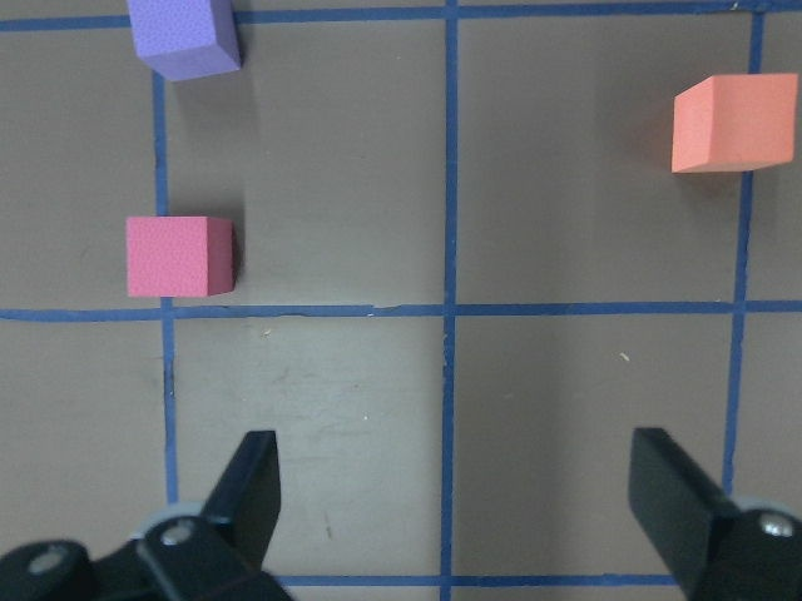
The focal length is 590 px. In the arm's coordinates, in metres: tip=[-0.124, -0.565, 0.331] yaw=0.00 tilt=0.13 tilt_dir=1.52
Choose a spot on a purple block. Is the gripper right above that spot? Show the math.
Purple block: pixel (184, 34)
Where the gripper would land: (432, 313)
Offset right in the picture ≈ -0.172 m
Offset up in the picture ≈ 0.208 m
Picture right, in the arm's axes = (cos(yaw), sin(yaw)) = (cos(0.00), sin(0.00)) = (1.000, 0.000)
Picture up, in the arm's axes = (-sin(yaw), cos(yaw)) = (0.000, 1.000)
Move = offset right · picture right + offset up · picture up = -0.172 · (1.000, 0.000) + 0.208 · (0.000, 1.000) = (-0.172, 0.208) m
Target = tip + move = (-0.124, -0.565) + (-0.172, 0.208) = (-0.296, -0.357) m
Distance to move = √((-0.172)² + 0.208²) = 0.270 m
Lined up (within 0.02 m)? 0.270 ≥ 0.02, so no
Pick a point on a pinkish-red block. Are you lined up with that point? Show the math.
Pinkish-red block: pixel (179, 257)
Where the gripper would land: (432, 313)
Offset right in the picture ≈ -0.188 m
Offset up in the picture ≈ 0.051 m
Picture right, in the arm's axes = (cos(yaw), sin(yaw)) = (cos(0.00), sin(0.00)) = (1.000, 0.000)
Picture up, in the arm's axes = (-sin(yaw), cos(yaw)) = (0.000, 1.000)
Move = offset right · picture right + offset up · picture up = -0.188 · (1.000, 0.000) + 0.051 · (0.000, 1.000) = (-0.188, 0.051) m
Target = tip + move = (-0.124, -0.565) + (-0.188, 0.051) = (-0.312, -0.514) m
Distance to move = √((-0.188)² + 0.051²) = 0.195 m
Lined up (within 0.02 m)? 0.195 ≥ 0.02, so no
